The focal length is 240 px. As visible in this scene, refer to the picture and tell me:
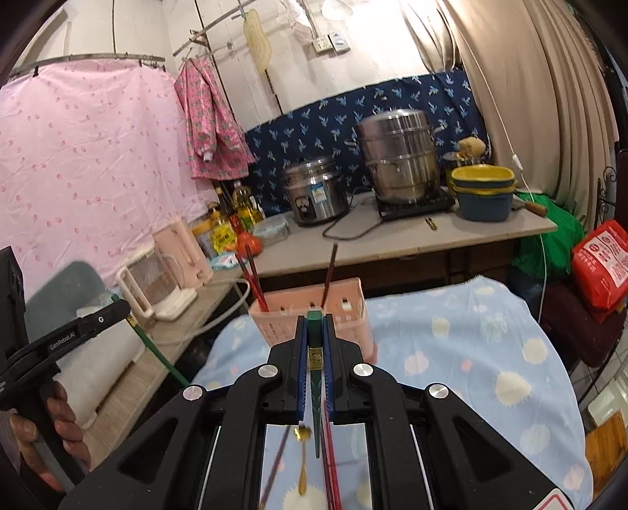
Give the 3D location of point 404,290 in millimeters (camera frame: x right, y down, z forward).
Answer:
(323, 98, 844)

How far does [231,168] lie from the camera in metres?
1.156

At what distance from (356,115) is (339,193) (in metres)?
0.404

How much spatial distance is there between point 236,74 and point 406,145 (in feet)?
3.534

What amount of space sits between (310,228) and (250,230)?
0.973ft

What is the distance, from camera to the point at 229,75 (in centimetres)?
102.4

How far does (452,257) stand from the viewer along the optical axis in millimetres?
743

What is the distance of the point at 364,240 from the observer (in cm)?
75.4

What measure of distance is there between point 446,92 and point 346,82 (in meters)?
0.494

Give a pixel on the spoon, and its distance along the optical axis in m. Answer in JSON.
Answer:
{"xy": [302, 463], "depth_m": 0.262}

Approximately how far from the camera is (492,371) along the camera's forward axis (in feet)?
0.869

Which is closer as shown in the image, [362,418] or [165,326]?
[362,418]

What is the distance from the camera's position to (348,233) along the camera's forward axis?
0.837m

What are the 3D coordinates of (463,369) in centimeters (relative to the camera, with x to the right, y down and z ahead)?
(22.8, 16.4, 30.0)

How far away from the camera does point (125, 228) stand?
0.708 metres

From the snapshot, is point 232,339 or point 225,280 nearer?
point 232,339

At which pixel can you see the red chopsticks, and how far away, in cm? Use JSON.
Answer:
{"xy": [331, 470], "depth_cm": 23.9}

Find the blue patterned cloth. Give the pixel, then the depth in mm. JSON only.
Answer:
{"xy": [471, 353], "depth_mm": 313}

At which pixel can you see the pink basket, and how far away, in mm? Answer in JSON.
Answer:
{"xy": [349, 310], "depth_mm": 405}

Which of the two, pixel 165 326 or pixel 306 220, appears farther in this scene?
pixel 306 220

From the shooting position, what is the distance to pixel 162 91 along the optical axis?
0.836 metres
